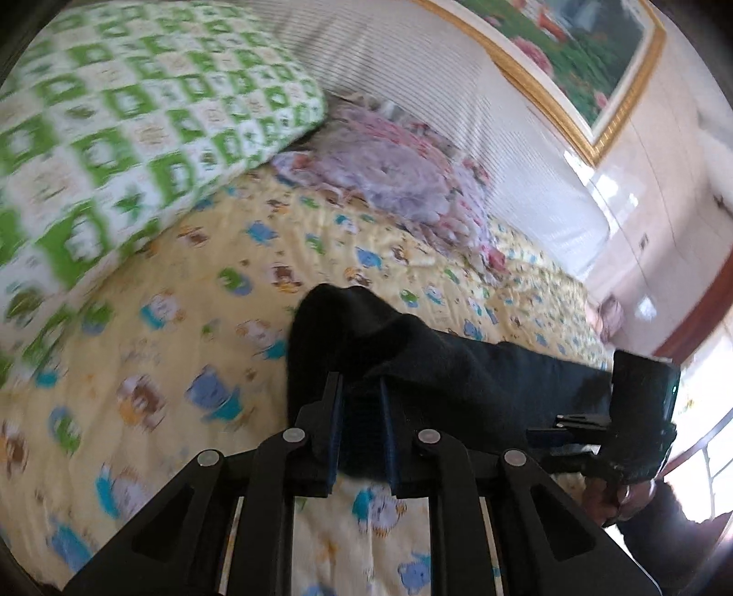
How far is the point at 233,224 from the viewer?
242mm

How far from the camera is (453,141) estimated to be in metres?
0.535

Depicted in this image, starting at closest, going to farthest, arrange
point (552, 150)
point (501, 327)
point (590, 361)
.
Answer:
point (501, 327)
point (590, 361)
point (552, 150)

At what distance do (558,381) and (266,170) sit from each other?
48.9 centimetres

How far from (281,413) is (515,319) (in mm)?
416

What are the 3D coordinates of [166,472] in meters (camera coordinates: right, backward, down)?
(-0.096, -0.091, 0.083)

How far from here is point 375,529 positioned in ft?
0.394

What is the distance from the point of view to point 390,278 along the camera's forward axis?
317mm

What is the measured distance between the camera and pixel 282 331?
193mm

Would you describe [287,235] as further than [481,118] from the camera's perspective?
No

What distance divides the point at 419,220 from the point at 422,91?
0.969ft

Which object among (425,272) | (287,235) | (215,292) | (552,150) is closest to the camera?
(215,292)

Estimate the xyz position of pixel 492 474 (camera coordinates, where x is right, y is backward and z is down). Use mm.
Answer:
(35, -62, 48)

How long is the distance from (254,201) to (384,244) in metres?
0.169

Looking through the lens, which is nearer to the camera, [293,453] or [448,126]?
[293,453]

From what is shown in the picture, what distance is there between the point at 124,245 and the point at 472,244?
500 millimetres

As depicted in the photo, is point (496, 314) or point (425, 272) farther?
point (496, 314)

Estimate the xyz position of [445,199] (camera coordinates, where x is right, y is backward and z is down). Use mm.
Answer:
(134, -449, -168)

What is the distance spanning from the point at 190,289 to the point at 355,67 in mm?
512

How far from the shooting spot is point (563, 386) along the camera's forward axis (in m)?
0.310

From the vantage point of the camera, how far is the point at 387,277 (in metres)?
0.316

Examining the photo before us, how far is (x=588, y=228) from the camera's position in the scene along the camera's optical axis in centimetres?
76.5

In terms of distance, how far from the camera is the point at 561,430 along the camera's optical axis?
0.190m
